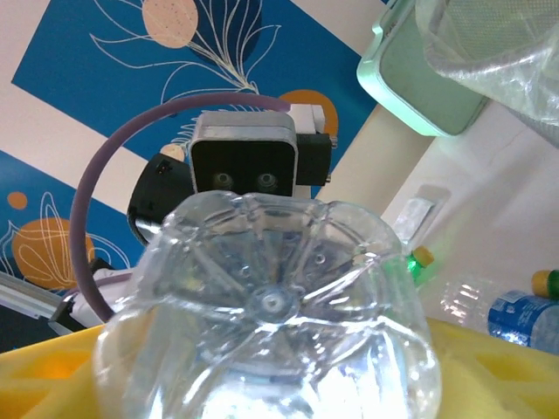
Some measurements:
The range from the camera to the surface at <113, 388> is 6.7 centimeters.
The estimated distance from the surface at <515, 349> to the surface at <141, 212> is 21.7 centimeters.
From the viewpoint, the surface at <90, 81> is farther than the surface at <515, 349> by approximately 56.6 centimeters.
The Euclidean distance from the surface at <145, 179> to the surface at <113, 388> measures 18.3 centimeters.
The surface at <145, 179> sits 23.2 centimeters from the camera.
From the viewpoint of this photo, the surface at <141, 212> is 23.3 centimeters away.
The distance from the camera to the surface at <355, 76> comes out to 71.2 centimeters.
